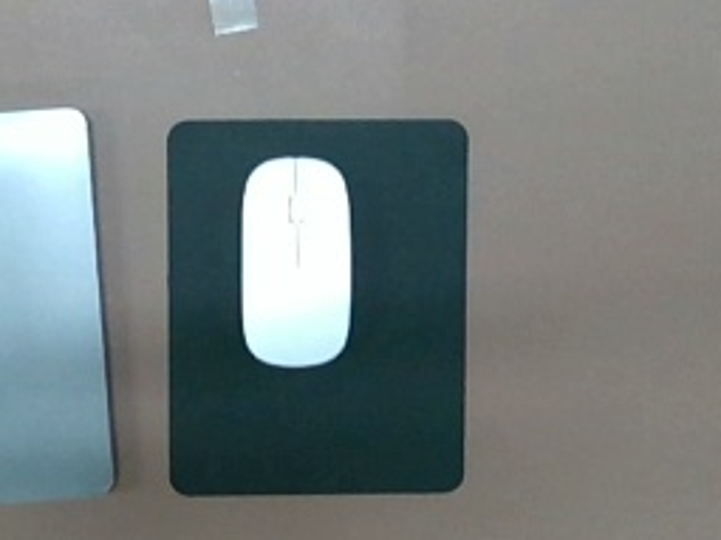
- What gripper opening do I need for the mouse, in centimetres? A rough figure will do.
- About 6 cm
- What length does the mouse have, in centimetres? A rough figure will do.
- About 12 cm
